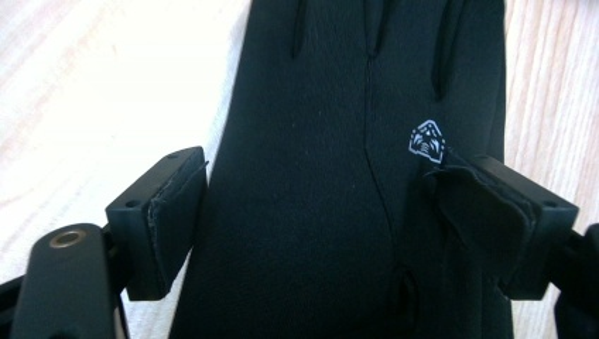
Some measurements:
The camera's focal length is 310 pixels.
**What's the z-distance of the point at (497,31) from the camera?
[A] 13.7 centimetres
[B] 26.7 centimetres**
A

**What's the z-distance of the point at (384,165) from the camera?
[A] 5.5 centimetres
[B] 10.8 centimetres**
B

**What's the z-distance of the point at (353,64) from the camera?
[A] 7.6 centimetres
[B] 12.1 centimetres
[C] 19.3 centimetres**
B

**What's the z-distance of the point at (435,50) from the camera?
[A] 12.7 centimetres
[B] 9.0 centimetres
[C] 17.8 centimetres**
A

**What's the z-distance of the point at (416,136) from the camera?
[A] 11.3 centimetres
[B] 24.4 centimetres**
A

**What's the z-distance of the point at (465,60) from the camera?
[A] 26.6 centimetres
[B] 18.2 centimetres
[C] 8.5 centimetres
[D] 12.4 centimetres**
D

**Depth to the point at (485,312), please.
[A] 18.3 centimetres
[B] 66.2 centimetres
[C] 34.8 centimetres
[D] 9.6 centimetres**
D

